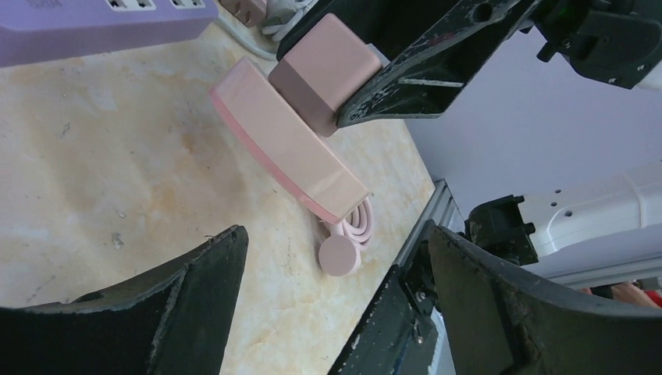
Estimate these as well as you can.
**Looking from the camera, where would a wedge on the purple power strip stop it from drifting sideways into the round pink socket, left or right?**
Right

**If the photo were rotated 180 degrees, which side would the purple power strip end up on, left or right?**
Right

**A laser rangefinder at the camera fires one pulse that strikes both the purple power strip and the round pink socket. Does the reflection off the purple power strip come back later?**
No

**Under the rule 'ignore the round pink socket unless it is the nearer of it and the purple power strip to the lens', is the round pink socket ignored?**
Yes

